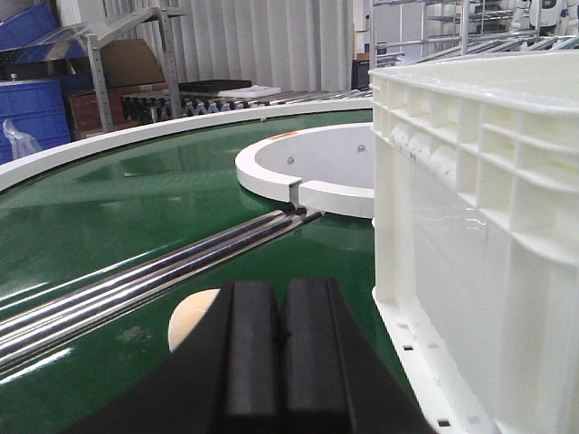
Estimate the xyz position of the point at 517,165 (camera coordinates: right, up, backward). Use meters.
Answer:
(0.093, 0.012, -0.174)

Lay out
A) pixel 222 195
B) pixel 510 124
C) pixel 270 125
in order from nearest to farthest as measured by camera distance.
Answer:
1. pixel 510 124
2. pixel 222 195
3. pixel 270 125

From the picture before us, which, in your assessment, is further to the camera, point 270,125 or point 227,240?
point 270,125

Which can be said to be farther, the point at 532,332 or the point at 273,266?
the point at 273,266

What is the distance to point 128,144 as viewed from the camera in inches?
55.11

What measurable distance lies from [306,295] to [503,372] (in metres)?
0.151

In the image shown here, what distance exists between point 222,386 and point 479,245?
176 millimetres

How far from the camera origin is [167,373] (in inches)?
3.10

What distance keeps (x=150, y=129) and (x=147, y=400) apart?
147.5cm

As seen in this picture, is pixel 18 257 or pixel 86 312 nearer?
pixel 86 312

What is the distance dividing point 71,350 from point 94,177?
0.664 metres

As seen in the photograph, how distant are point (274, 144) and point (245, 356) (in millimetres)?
979

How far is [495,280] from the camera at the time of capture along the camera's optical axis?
0.203 m

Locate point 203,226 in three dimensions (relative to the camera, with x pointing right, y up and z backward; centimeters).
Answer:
(-11.7, -4.6, -68.6)

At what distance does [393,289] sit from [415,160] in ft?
0.557

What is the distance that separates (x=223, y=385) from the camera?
0.078m

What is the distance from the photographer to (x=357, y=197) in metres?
0.634

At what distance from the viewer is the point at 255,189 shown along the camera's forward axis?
0.801m

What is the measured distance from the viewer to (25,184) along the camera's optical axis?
39.62 inches

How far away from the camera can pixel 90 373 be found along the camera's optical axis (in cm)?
39.3

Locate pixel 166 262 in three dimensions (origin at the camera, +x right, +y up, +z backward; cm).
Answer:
(-14.8, -8.7, -58.4)

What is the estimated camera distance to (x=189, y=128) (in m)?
1.573

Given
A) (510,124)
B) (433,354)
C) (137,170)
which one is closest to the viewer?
(510,124)
